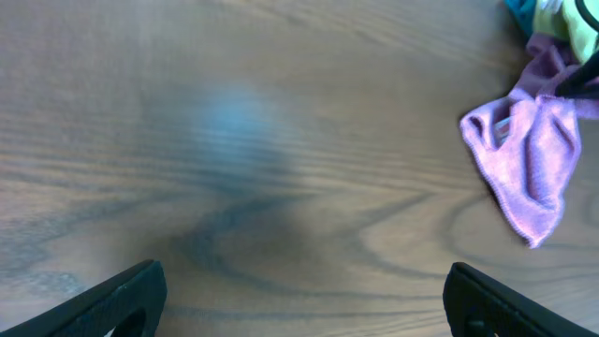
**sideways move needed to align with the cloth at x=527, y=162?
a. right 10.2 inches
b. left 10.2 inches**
a. right 10.2 inches

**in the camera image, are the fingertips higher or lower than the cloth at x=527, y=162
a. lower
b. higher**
a. lower

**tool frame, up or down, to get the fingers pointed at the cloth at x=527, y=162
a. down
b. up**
a. down

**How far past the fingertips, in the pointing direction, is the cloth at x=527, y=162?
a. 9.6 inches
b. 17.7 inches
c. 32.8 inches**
a. 9.6 inches

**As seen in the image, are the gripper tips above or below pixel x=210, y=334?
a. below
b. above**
b. above

